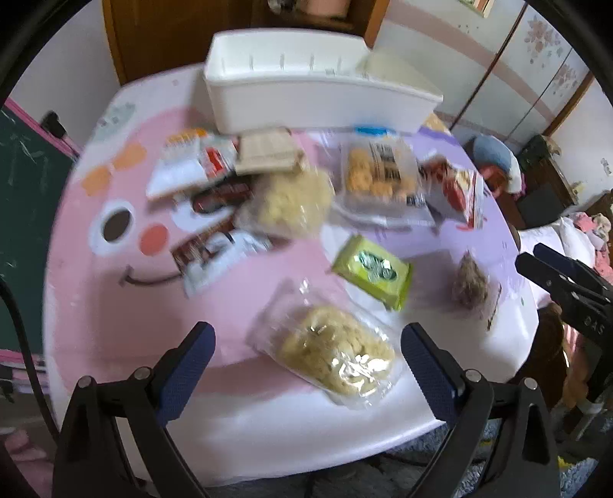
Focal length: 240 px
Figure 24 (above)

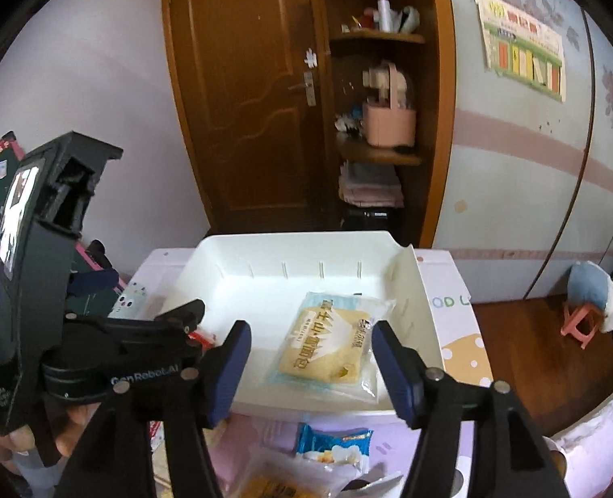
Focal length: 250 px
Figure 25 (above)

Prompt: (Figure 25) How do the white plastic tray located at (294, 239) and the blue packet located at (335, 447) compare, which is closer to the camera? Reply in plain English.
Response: The blue packet is in front.

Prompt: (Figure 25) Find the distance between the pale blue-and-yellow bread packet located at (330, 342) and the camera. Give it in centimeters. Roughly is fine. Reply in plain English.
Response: Close to 28 centimetres.

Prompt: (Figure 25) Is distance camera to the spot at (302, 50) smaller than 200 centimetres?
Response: Yes.

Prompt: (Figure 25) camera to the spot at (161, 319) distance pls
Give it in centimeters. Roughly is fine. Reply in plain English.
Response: It's roughly 12 centimetres from the lens.

